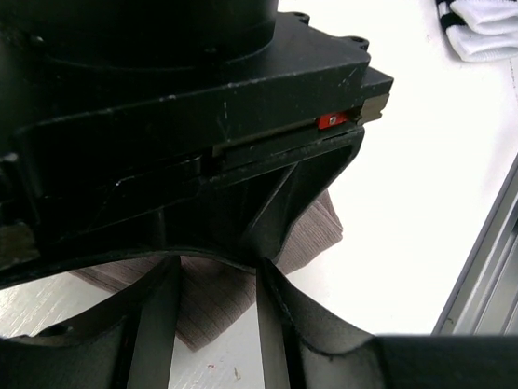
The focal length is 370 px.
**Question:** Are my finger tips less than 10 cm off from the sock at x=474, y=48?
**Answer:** no

